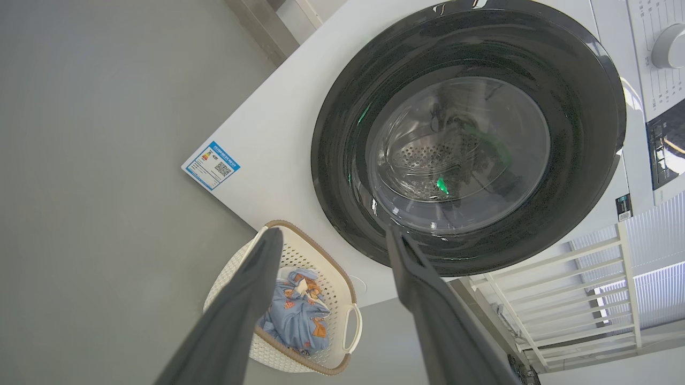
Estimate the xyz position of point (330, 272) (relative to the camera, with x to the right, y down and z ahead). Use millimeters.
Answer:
(-24, 190, 600)

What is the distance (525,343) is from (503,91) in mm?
2472

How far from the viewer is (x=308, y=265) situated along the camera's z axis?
0.590 metres

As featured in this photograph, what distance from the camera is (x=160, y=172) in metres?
0.498

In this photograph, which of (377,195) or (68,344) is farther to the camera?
(377,195)

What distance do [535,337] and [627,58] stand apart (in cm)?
243.6

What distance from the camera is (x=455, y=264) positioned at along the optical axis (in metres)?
0.517

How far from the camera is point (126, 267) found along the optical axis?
390 mm

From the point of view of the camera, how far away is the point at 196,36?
76.9cm

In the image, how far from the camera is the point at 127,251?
0.400 metres

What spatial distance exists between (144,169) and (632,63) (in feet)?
2.530

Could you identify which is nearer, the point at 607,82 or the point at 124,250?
the point at 607,82

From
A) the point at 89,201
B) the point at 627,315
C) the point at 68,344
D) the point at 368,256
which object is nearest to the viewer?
the point at 68,344

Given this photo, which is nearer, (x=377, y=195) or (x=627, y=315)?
(x=377, y=195)

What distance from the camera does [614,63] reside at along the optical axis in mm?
317

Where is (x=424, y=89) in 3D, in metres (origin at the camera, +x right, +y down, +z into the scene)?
(0.121, -0.145, 0.381)

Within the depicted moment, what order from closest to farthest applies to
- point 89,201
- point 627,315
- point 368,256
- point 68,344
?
point 68,344
point 89,201
point 368,256
point 627,315

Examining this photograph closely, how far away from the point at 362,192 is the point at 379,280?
0.960 ft

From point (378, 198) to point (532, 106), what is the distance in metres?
0.281

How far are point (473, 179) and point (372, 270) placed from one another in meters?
0.306

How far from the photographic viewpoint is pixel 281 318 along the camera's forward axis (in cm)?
47.2

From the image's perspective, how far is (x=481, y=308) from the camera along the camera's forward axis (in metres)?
1.701

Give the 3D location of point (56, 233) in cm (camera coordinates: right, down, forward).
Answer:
(-38.4, 6.0, 34.0)
